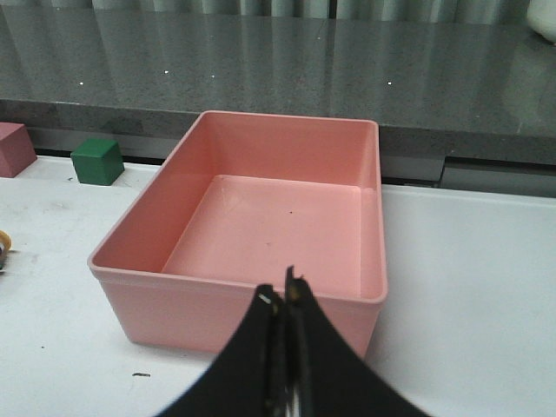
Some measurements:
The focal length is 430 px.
**What depth would a depth sensor at the camera report for the spot at (481, 394)?**
The depth of the spot at (481, 394) is 361 mm.

**Which is farther away in this picture, the spot at (334, 258) or the spot at (127, 265)?**
Comparing how far the spot at (334, 258) and the spot at (127, 265) are from the camera, the farther is the spot at (334, 258).

**please estimate depth for the spot at (446, 380)**
The range from the camera to the spot at (446, 380) is 373 mm.

